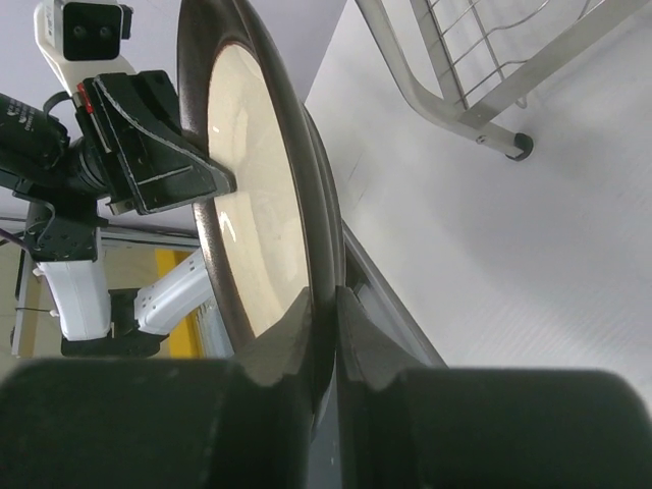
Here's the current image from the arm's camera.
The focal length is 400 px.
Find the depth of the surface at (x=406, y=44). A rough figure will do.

About 0.49 metres.

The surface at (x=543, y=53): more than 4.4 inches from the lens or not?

Yes.

